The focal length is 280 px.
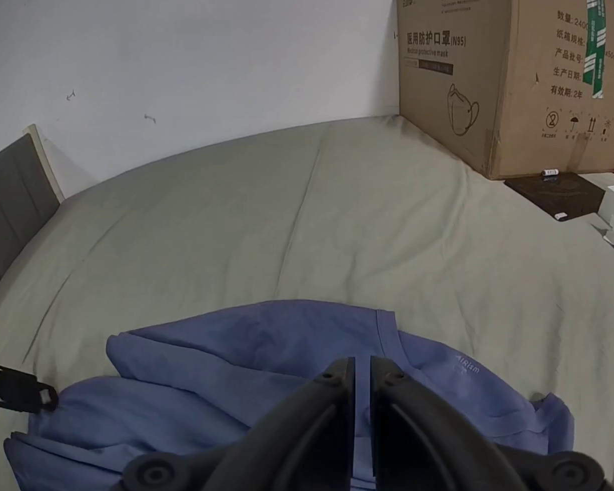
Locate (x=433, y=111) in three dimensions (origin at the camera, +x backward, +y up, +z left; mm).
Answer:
(-688, 382, -343)

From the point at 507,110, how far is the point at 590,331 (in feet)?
1.386

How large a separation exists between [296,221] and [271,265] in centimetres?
10.4

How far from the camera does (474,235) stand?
36.6cm

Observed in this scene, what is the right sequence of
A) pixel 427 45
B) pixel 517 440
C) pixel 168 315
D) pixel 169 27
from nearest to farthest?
pixel 517 440, pixel 168 315, pixel 427 45, pixel 169 27

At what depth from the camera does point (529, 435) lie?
0.140 meters

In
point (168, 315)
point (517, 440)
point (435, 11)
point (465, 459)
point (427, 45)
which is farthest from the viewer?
point (427, 45)

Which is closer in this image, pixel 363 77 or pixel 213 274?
pixel 213 274

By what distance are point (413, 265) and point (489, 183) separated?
305mm

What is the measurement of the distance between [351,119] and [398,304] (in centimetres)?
81.4

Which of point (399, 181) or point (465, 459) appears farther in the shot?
point (399, 181)

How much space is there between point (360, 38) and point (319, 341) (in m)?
0.978

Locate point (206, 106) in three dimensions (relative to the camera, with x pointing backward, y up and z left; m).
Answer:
(-0.906, 0.484, 0.373)

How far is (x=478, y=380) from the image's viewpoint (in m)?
0.189

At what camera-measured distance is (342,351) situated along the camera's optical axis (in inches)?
9.70

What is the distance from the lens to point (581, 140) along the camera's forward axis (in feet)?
1.382

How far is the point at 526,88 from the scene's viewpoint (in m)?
0.371

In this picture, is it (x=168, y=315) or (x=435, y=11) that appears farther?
(x=435, y=11)

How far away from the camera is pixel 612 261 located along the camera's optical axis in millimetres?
257

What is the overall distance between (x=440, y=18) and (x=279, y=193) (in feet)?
1.951

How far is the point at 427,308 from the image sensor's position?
0.289m

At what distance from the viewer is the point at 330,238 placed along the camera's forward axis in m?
0.417

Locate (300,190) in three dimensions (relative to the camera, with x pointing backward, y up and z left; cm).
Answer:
(-55.5, 10.8, 1.4)
